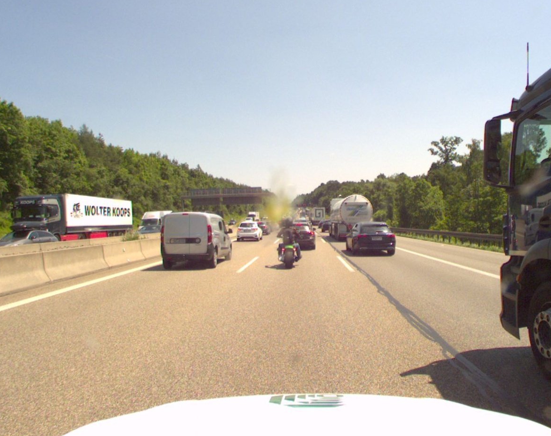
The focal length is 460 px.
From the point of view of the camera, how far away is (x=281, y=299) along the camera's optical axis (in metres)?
9.03

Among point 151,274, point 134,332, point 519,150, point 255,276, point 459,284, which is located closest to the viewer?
point 519,150

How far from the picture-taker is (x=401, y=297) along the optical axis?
28.7ft

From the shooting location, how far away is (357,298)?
347 inches

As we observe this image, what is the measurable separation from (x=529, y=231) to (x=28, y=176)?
228ft

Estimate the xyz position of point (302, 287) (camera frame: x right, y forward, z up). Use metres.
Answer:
(0.66, 10.54, -1.59)

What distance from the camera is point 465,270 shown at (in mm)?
13311

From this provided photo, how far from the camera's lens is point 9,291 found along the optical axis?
10371 mm

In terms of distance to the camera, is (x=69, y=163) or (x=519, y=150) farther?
(x=69, y=163)

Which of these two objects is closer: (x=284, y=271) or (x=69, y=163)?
(x=284, y=271)

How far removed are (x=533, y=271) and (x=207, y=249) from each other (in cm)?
1143

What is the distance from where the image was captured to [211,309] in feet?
26.5

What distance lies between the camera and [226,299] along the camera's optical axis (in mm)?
8959

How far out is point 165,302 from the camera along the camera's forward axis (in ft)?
29.3

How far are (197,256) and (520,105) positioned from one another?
11357mm

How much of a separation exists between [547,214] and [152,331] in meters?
5.11

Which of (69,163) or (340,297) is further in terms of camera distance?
(69,163)

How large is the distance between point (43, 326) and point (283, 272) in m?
7.50

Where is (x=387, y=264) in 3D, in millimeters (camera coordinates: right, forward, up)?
(3900, 15526, -1610)

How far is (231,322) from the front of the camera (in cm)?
706

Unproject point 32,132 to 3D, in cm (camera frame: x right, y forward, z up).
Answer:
(-3215, 6303, 1120)

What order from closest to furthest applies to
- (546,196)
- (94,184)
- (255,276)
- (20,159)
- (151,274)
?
(546,196), (255,276), (151,274), (20,159), (94,184)

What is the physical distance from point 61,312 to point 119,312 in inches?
45.1
